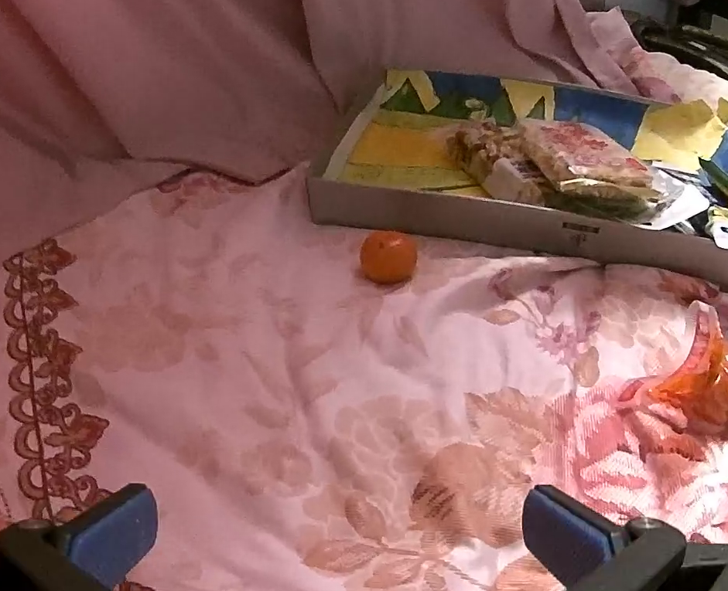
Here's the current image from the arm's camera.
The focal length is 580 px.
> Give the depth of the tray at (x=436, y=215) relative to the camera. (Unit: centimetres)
approx. 37.1 cm
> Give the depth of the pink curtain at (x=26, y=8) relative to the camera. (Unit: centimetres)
approx. 33.1 cm
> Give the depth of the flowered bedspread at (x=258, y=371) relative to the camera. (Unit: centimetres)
approx. 28.1 cm
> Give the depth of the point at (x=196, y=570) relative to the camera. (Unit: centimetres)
approx. 19.8 cm
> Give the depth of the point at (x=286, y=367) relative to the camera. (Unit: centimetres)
approx. 28.5 cm
